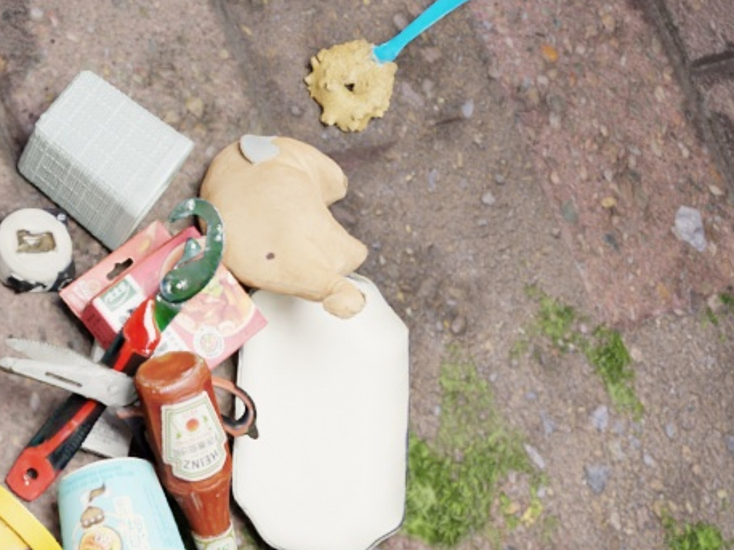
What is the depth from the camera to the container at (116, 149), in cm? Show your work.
Opposite edges: (42, 113), (160, 198)
Real size across the line of sight ≈ 12.0 cm
Size in the image = sqrt((160 - 42)^2 + (198 - 113)^2) = 145 px
Focal length ≈ 1470 px
Depth = focal length * real size / size in the image = 1470 * 12.0 / 145 = 121.7 cm
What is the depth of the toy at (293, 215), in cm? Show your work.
Opposite edges: (283, 136), (283, 294)
Real size across the line of sight ≈ 13.2 cm
Size in the image = 294 - 136 = 158 px
Depth = focal length * real size / size in the image = 1470 * 13.2 / 158 = 122.8 cm
